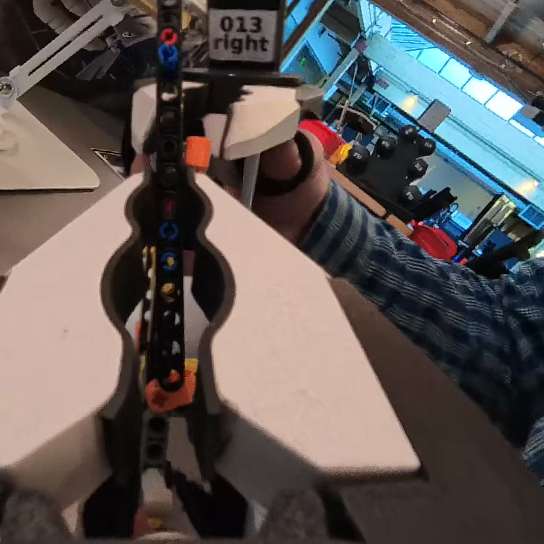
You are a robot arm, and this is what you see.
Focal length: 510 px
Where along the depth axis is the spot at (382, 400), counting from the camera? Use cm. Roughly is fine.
The spot at (382, 400) sits about 8cm away.
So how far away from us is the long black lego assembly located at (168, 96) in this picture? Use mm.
Somewhere near 131mm.
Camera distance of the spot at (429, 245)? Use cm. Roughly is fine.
Approximately 230cm.
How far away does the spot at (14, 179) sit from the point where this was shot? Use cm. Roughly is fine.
Approximately 33cm.
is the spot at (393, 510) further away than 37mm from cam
yes
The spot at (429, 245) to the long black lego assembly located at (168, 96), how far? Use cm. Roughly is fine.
About 226cm apart.
